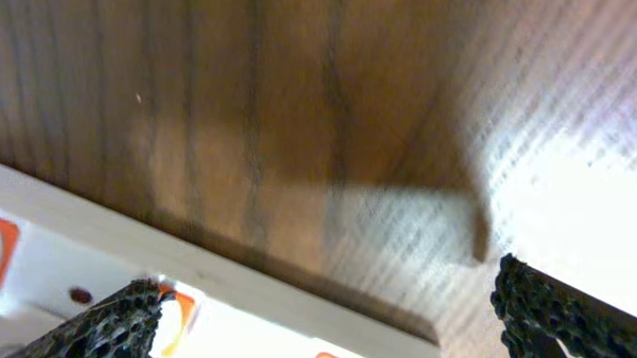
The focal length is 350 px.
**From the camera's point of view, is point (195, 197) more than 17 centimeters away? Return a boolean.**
False

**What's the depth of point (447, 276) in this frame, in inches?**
4.2

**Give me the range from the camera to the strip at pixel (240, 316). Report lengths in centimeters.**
9.7

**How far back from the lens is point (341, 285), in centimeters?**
11.2

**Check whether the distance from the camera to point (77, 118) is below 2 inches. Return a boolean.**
False

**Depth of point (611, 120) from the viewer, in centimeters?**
8.1

